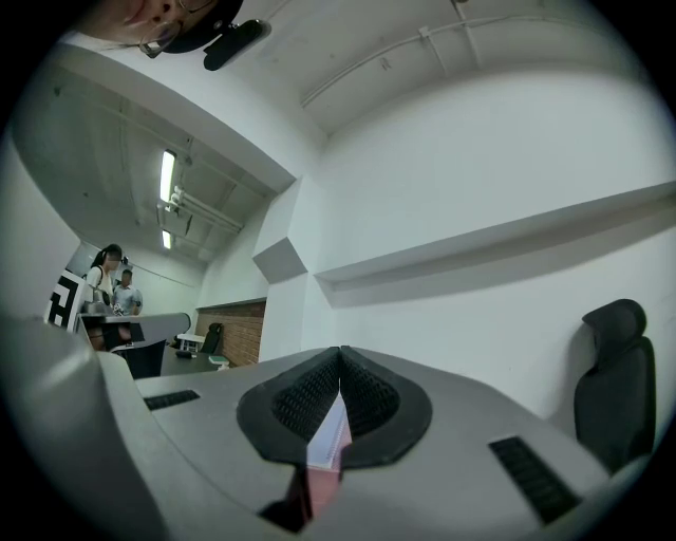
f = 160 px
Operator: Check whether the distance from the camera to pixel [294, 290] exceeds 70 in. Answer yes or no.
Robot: No
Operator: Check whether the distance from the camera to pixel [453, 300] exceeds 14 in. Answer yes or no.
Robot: Yes
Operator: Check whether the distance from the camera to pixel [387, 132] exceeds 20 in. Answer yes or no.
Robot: Yes
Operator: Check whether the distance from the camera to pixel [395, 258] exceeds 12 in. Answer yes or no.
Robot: Yes
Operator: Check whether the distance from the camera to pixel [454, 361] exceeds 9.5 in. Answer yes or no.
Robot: Yes
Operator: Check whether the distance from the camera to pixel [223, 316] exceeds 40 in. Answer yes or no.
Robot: Yes
